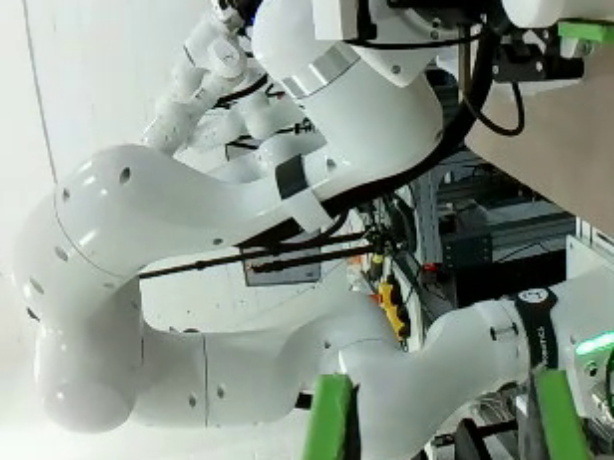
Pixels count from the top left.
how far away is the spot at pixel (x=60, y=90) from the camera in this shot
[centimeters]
396 centimeters.
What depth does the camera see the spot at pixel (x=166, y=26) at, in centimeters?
Approximately 397 centimeters.
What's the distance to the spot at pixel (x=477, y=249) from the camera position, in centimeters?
Somewhere near 217 centimeters.
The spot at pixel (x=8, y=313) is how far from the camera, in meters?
I'd say 4.27 meters.
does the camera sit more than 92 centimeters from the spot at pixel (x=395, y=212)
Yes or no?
yes
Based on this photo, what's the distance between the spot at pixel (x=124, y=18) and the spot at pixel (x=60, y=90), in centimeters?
Roughly 55 centimeters.
